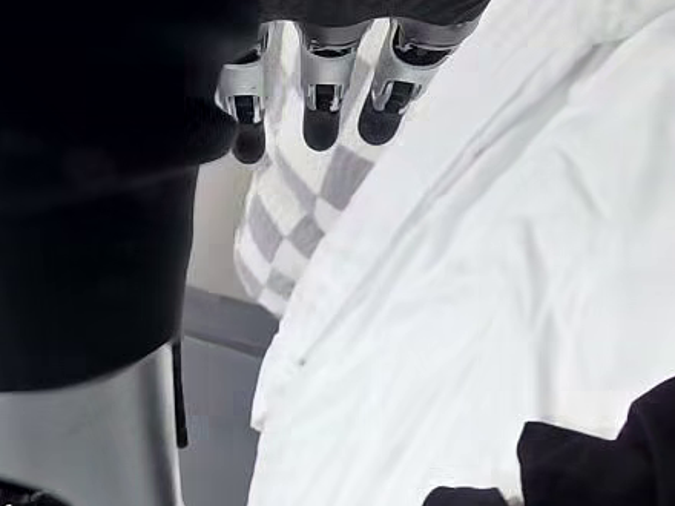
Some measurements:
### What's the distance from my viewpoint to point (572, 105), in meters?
It's roughly 0.383 meters from the lens.

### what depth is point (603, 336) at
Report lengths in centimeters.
Roughly 28.6 centimeters from the viewpoint.

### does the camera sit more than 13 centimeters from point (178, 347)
no

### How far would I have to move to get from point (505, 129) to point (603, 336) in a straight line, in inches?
About 7.6 inches apart.

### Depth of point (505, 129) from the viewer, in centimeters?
40.8 centimeters or so.

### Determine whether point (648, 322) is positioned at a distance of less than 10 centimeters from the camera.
no

